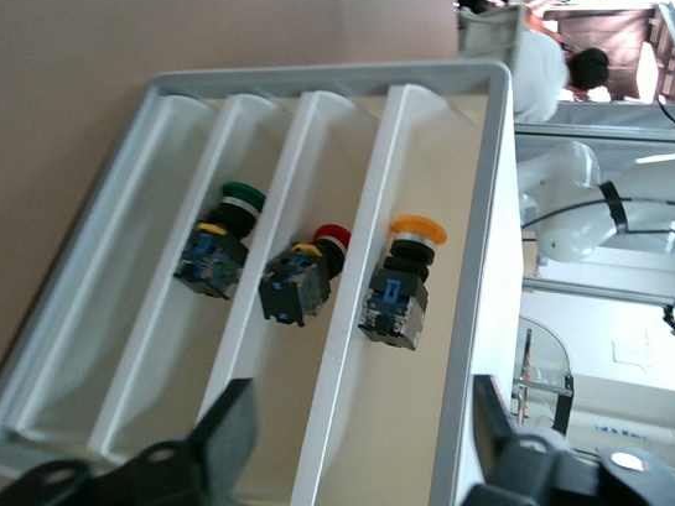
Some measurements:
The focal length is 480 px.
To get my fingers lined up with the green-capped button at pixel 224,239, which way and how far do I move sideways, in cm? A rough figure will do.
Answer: Roughly 10 cm left for the green-capped button at pixel 224,239.
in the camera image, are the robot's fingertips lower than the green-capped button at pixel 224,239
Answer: Yes.
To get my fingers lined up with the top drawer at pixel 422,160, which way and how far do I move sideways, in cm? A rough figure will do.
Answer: Roughly 3 cm right for the top drawer at pixel 422,160.
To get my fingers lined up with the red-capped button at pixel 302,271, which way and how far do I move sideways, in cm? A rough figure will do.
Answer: Roughly 5 cm left for the red-capped button at pixel 302,271.
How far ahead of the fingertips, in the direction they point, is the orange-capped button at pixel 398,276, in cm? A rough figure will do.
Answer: 13 cm.
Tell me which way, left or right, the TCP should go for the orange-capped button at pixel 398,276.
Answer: That's right.
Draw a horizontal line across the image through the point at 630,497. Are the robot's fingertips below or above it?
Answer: In the image, the robot's fingertips are above the point at 630,497.
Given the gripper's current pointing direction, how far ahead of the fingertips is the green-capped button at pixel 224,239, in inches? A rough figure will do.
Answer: About 6 in along the axis.
